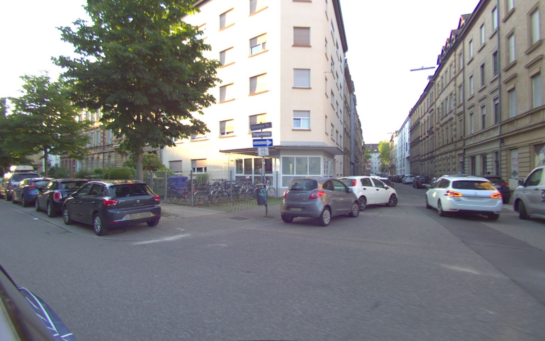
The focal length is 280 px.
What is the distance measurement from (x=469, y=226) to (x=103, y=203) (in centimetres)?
1044

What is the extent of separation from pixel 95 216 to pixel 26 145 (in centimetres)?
1550

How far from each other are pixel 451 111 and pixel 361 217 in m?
28.8

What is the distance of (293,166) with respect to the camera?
1900cm

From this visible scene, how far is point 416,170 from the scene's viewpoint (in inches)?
2289

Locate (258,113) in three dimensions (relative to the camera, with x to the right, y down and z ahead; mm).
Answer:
(-720, -3859, 20212)

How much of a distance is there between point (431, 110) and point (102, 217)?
4561 centimetres

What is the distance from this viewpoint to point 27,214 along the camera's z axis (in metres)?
12.1

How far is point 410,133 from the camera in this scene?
222 ft

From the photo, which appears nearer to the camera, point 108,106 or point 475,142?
point 108,106

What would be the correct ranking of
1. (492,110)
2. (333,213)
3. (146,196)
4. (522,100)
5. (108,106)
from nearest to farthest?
(146,196)
(333,213)
(108,106)
(522,100)
(492,110)

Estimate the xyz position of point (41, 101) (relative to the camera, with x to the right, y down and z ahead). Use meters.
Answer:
(-14.53, -4.25, 18.12)

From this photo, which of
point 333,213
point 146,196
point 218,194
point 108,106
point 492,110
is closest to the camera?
point 146,196

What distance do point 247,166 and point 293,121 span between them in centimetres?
677

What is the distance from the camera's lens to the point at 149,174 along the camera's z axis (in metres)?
16.3

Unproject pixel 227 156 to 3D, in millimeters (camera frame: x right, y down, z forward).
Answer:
(-3209, -992, 22302)

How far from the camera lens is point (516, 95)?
18.3 m

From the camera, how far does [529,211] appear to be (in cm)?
996

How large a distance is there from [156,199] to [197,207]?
5214mm

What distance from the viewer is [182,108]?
945cm

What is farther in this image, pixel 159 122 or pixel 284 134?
pixel 284 134

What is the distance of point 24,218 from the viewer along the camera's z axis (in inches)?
433

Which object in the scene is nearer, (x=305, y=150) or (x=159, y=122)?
(x=159, y=122)
